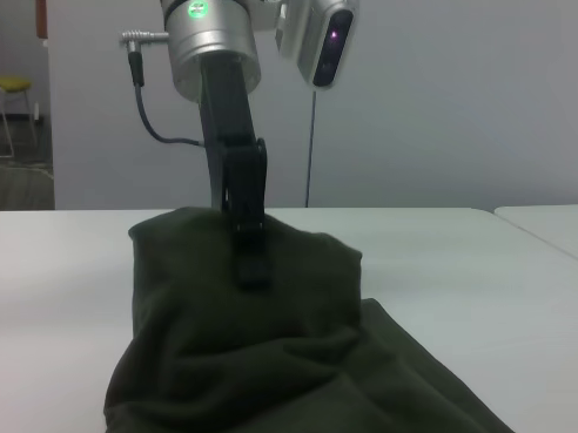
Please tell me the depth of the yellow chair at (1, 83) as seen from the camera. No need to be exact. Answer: 384 cm.
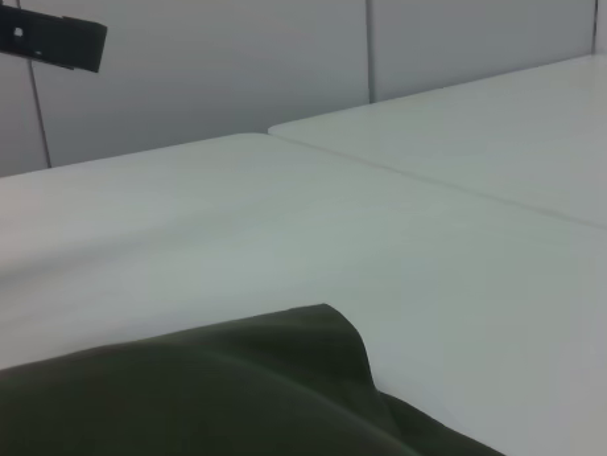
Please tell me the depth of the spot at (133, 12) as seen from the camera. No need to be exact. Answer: 92 cm.
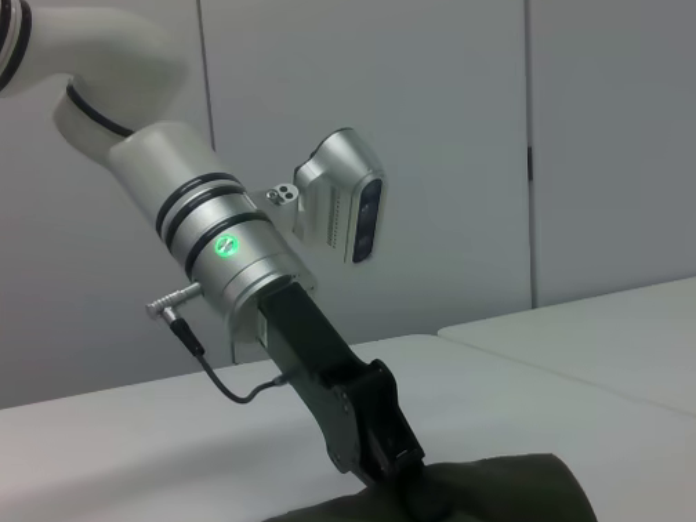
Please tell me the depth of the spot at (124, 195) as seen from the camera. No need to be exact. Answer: 104 cm.
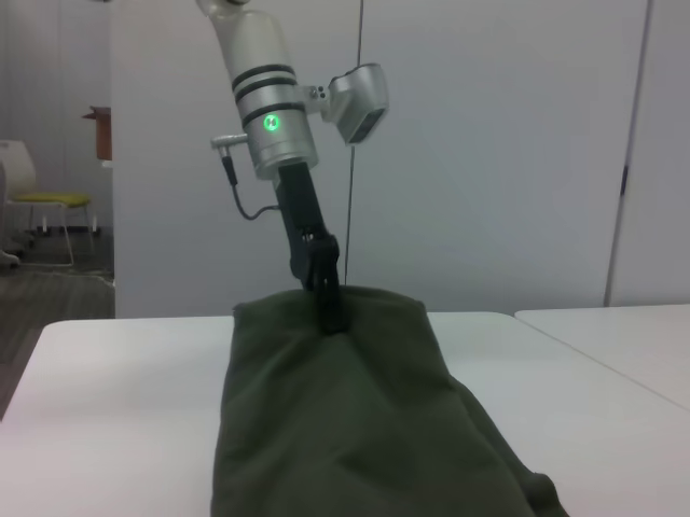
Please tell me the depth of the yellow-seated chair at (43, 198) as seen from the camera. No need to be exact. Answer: 384 cm.
